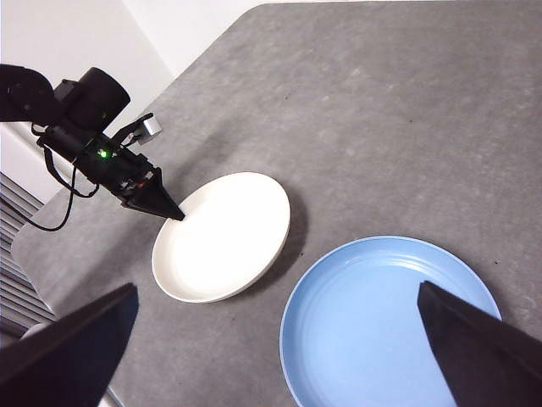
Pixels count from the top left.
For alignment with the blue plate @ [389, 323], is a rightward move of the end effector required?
Yes
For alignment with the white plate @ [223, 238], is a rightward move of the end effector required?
No
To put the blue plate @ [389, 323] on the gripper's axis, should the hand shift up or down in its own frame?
Down
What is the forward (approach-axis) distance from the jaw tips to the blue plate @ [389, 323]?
19.7 centimeters
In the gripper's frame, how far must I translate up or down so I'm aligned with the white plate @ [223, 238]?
Down by 15.7 centimeters
